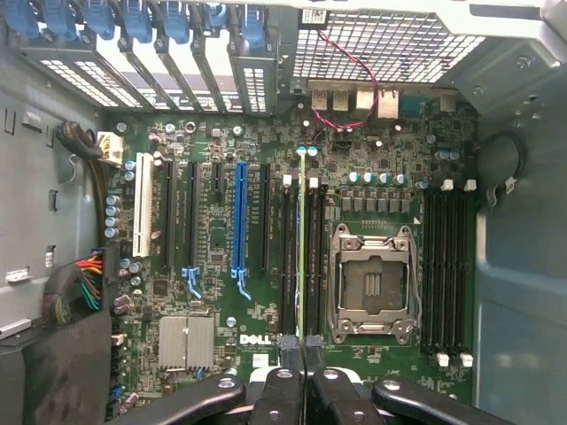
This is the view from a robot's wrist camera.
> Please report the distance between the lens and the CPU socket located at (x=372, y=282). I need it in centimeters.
Close to 30.6 cm.
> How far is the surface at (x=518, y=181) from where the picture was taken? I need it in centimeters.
26.3 cm, roughly.
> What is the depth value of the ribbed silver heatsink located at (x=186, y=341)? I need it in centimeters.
Around 29.6 cm.
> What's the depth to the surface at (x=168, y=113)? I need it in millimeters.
Its depth is about 307 mm.
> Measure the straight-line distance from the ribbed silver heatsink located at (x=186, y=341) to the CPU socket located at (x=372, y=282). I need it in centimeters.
Best guess: 16.8 cm.
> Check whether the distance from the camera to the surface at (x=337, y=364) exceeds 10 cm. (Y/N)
Y
